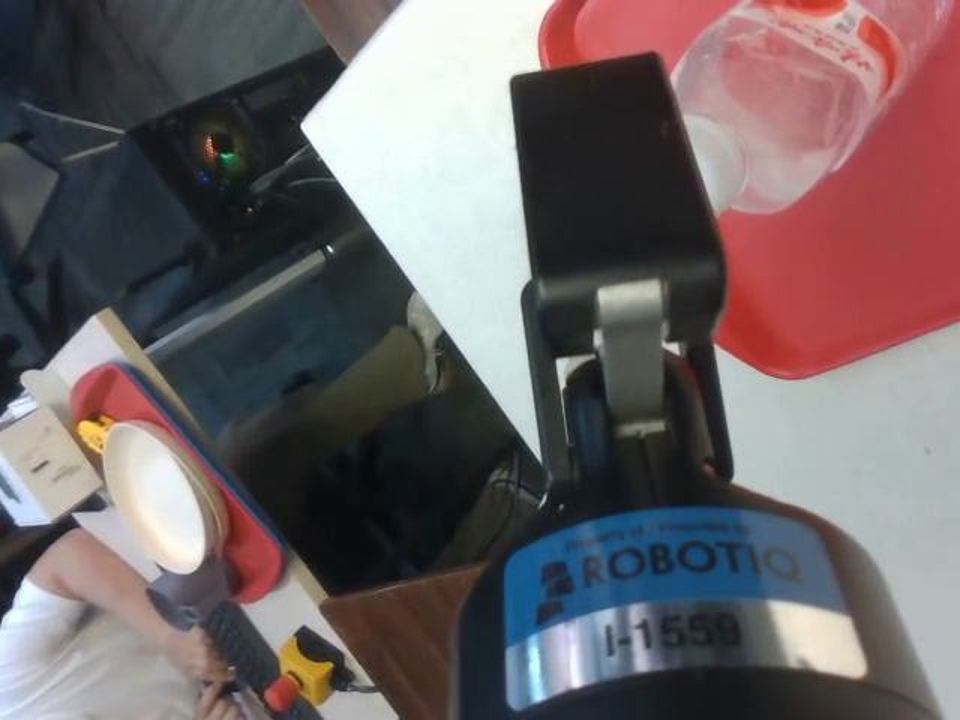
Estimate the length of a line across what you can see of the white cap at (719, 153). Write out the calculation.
True span ≈ 2.6 cm
Edges: (707, 117), (734, 199)
Apparent span = √((734 - 707)² + (199 - 117)²) = 86 px
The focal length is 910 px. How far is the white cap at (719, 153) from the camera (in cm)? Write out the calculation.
Depth = focal length × true span / apparent span = 910 × 2.6 / 86 = 27.5 cm
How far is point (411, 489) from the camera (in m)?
2.135
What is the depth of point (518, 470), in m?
1.797
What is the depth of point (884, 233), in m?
0.480
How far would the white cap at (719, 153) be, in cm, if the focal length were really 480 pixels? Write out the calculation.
Depth = focal length × true span / apparent span = 480 × 2.6 / 86 = 14.5 cm
